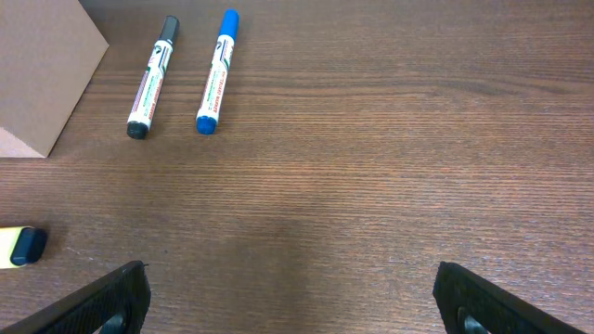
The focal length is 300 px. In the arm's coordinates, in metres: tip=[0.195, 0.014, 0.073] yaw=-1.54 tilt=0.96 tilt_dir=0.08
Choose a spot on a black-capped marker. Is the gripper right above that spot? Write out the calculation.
Black-capped marker: at (23, 239)
Going straight down, the gripper lands at: (304, 304)
Offset right in the image ≈ -0.175 m
Offset up in the image ≈ 0.034 m
Image right, in the arm's axes = (cos(yaw), sin(yaw)) = (cos(-1.54), sin(-1.54)) = (0.031, -1.000)
Image up, in the arm's axes = (-sin(yaw), cos(yaw)) = (1.000, 0.031)
Move = offset right × image right + offset up × image up = -0.175 × (0.031, -1.000) + 0.034 × (1.000, 0.031) = (0.029, 0.176) m
Target = tip + move = (0.195, 0.014) + (0.029, 0.176) = (0.224, 0.190) m
Length of the move = √(0.029² + 0.176²) = 0.178 m
Lined up (within 0.02 m)? 0.178 ≥ 0.02, so no
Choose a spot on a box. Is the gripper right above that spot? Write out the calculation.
Box: at (54, 44)
Going straight down, the gripper lands at: (304, 304)
Offset right in the image ≈ -0.194 m
Offset up in the image ≈ 0.181 m
Image right, in the arm's axes = (cos(yaw), sin(yaw)) = (cos(-1.54), sin(-1.54)) = (0.031, -1.000)
Image up, in the arm's axes = (-sin(yaw), cos(yaw)) = (1.000, 0.031)
Move = offset right × image right + offset up × image up = -0.194 × (0.031, -1.000) + 0.181 × (1.000, 0.031) = (0.175, 0.200) m
Target = tip + move = (0.195, 0.014) + (0.175, 0.200) = (0.370, 0.214) m
Length of the move = √(0.175² + 0.200²) = 0.266 m
Lined up (within 0.02 m)? 0.266 ≥ 0.02, so no
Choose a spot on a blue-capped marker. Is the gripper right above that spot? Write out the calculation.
Blue-capped marker: at (207, 117)
Going straight down, the gripper lands at: (304, 304)
Offset right in the image ≈ -0.070 m
Offset up in the image ≈ 0.125 m
Image right, in the arm's axes = (cos(yaw), sin(yaw)) = (cos(-1.54), sin(-1.54)) = (0.031, -1.000)
Image up, in the arm's axes = (-sin(yaw), cos(yaw)) = (1.000, 0.031)
Move = offset right × image right + offset up × image up = -0.070 × (0.031, -1.000) + 0.125 × (1.000, 0.031) = (0.123, 0.074) m
Target = tip + move = (0.195, 0.014) + (0.123, 0.074) = (0.318, 0.088) m
Length of the move = √(0.123² + 0.074²) = 0.144 m
Lined up (within 0.02 m)? 0.144 ≥ 0.02, so no
